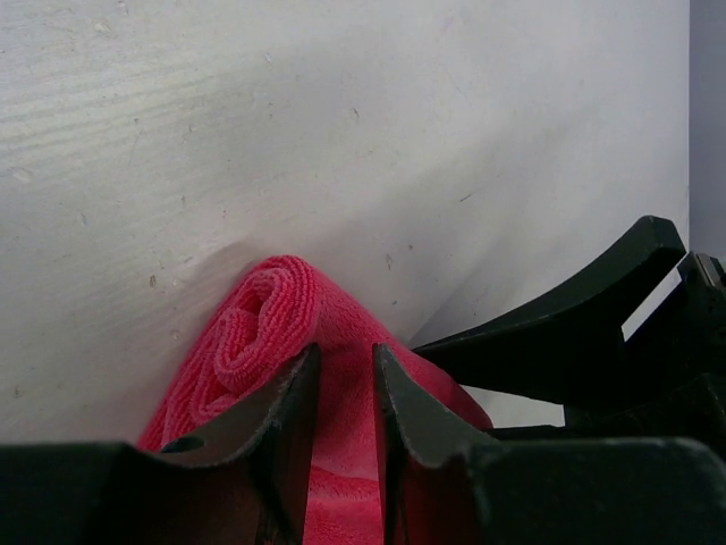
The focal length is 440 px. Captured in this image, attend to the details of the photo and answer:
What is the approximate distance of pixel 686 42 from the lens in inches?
17.47

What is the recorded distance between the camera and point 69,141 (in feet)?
0.387

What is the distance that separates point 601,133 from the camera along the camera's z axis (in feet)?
1.110

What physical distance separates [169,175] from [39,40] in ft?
0.143

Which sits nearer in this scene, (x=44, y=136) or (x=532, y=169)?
(x=44, y=136)

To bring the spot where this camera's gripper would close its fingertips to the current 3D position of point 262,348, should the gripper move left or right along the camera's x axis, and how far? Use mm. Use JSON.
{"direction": "left", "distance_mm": 24}

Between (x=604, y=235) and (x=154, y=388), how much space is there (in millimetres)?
353

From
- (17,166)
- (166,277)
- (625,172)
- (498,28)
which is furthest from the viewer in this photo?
(625,172)

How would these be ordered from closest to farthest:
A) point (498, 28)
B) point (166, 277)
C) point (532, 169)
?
point (166, 277) < point (498, 28) < point (532, 169)

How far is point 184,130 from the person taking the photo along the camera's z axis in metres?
0.137

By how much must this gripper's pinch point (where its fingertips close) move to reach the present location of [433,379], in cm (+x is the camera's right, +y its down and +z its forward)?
(3.4, 1.8, 3.2)

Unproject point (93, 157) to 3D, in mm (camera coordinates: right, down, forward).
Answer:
(-77, -33, 122)

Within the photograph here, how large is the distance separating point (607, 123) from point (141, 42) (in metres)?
0.337

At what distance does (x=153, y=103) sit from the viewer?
130 millimetres

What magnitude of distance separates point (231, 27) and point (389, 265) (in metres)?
0.111

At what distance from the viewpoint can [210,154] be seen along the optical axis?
0.143 metres

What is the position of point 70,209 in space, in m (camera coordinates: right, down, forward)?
(-0.082, -0.018, 0.120)

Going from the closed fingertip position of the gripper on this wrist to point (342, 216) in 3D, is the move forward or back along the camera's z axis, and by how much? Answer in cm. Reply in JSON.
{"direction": "forward", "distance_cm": 3.4}

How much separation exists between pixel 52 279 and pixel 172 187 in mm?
42

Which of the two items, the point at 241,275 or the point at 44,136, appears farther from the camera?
the point at 241,275

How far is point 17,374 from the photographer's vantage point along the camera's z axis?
0.116 meters

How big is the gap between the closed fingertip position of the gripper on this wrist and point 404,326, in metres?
0.072

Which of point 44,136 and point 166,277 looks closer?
point 44,136

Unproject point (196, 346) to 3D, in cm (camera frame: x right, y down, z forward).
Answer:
(-5.7, 2.3, 14.6)

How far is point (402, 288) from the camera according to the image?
0.211m

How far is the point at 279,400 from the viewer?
96mm

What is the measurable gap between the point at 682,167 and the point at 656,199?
8.6 cm
